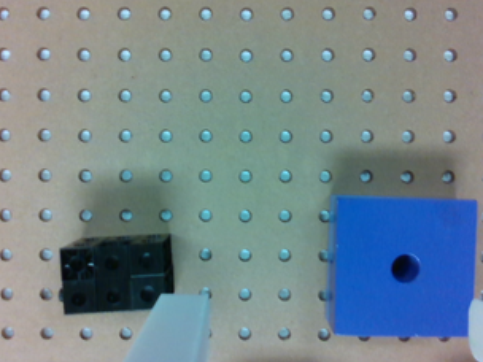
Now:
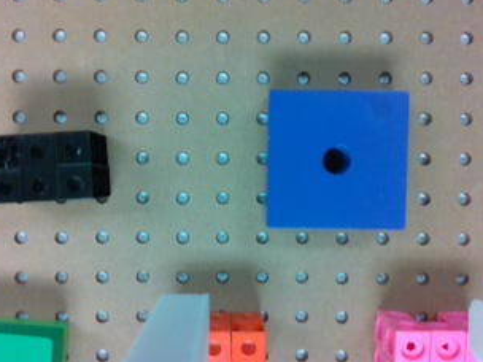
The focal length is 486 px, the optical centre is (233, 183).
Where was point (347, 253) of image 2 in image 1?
[408, 349]
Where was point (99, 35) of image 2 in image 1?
[164, 135]
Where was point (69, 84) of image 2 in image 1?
[135, 184]
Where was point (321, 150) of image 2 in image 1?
[390, 258]
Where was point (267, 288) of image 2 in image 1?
out of view
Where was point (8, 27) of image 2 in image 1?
[75, 127]
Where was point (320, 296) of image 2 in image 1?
out of view
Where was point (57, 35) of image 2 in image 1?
[123, 135]
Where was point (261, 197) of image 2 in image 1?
[323, 294]
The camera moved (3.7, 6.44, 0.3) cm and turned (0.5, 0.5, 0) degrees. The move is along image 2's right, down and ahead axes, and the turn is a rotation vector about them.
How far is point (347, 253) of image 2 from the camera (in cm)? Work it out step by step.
In image 1: (408, 349)
Lens distortion: small
With the camera's turn undone = (408, 349) rotated by (-0.5, -0.5, 0) degrees = (404, 353)
Disparity in y = 353 - 253 = 100 px
Pixels from centre = 353 - 183 = 170 px
Depth = (focal length · move down - pixels from centre · move ahead) / disparity = (486 · 6.44 - 170 · 0.3) / 100 = (3129.84 - 51) / 100 = 3078.84 / 100 = 30.8 cm
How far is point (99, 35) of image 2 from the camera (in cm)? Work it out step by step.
In image 1: (164, 135)
Lens distortion: small
With the camera's turn undone = (164, 135) rotated by (-0.5, -0.5, 0) degrees = (160, 139)
Disparity in y = 139 - 35 = 104 px
Pixels from centre = 139 - 183 = -44 px
Depth = (focal length · move down - pixels from centre · move ahead) / disparity = (486 · 6.44 - (-44) · 0.3) / 104 = (3129.84 - (-13.2)) / 104 = 3143.04 / 104 = 30.2 cm
